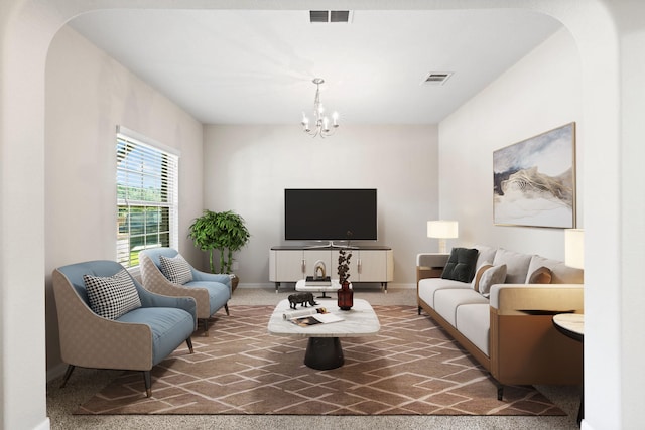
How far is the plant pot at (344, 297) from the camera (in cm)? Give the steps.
Opposite edges: (346, 281), (346, 310)
Real size ≈ 25.3 cm
Size in the image = 310 - 281 = 29 px
Focal length ≈ 410 px
Depth = focal length * real size / size in the image = 410 * 25.3 / 29 = 357.7 cm
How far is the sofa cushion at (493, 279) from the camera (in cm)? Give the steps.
Opposite edges: (478, 291), (506, 265)
Real size ≈ 33.2 cm
Size in the image = sqrt((506 - 478)^2 + (291 - 265)^2) = 38 px
Depth = focal length * real size / size in the image = 410 * 33.2 / 38 = 358.2 cm
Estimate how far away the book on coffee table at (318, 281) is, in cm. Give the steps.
Opposite edges: (305, 281), (331, 281)
Real size ≈ 30.3 cm
Size in the image = 331 - 305 = 26 px
Depth = focal length * real size / size in the image = 410 * 30.3 / 26 = 477.8 cm
